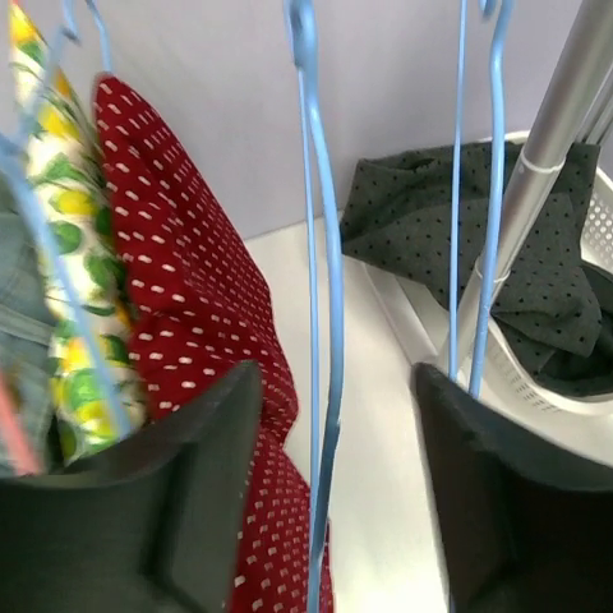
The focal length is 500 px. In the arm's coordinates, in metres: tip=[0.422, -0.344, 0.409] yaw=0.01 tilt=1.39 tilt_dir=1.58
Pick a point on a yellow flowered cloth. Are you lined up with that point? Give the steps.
Yellow flowered cloth: at (65, 175)
Where the gripper would land, going straight down: (335, 530)
Gap right in the image ≈ -0.146 m
Gap up in the image ≈ 0.132 m
Image right, in the arm's axes = (cos(yaw), sin(yaw)) = (cos(0.01), sin(0.01)) = (1.000, 0.010)
Image up, in the arm's axes = (-sin(yaw), cos(yaw)) = (-0.010, 1.000)
Move = gap right × image right + gap up × image up = -0.146 × (1.000, 0.010) + 0.132 × (-0.010, 1.000) = (-0.147, 0.131) m
New position = tip + move = (0.422, -0.344) + (-0.147, 0.131) = (0.275, -0.213) m
Distance to move = √((-0.147)² + 0.131²) = 0.197 m
Lined up (within 0.02 m)? 0.197 ≥ 0.02, so no
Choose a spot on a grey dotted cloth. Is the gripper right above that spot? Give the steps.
Grey dotted cloth: at (567, 316)
Where the gripper would land, going straight down: (335, 530)
Gap right in the image ≈ 0.210 m
Gap up in the image ≈ 0.170 m
Image right, in the arm's axes = (cos(yaw), sin(yaw)) = (cos(0.01), sin(0.01)) = (1.000, 0.010)
Image up, in the arm's axes = (-sin(yaw), cos(yaw)) = (-0.010, 1.000)
Move = gap right × image right + gap up × image up = 0.210 × (1.000, 0.010) + 0.170 × (-0.010, 1.000) = (0.208, 0.172) m
New position = tip + move = (0.422, -0.344) + (0.208, 0.172) = (0.630, -0.172) m
Distance to move = √(0.208² + 0.172²) = 0.270 m
Lined up (within 0.02 m)? 0.270 ≥ 0.02, so no
